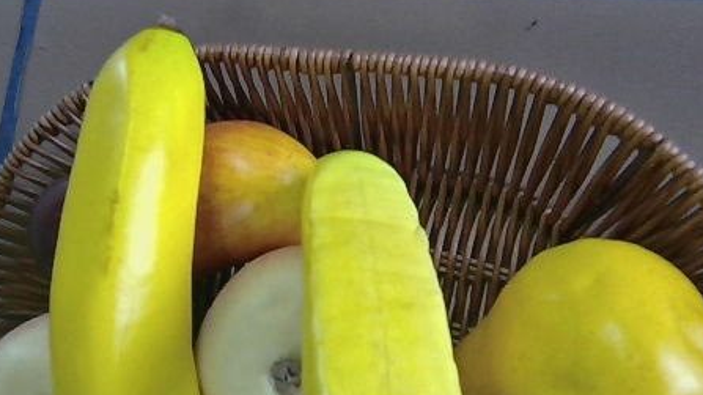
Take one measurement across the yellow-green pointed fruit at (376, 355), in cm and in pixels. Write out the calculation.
Actual span ≈ 2.7 cm
Edges: (302, 359), (451, 352)
Span in the image = √((451 - 302)² + (359 - 352)²) = 149 px
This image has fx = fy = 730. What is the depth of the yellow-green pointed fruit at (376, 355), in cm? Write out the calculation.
Depth = focal length × actual span / span in the image = 730 × 2.7 / 149 = 13.2 cm
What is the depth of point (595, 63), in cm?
27.9
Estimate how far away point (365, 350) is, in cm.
12.9
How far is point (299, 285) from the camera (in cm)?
22.3
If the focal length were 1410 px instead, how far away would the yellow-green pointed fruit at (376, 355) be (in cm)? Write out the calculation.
Depth = focal length × actual span / span in the image = 1410 × 2.7 / 149 = 25.6 cm
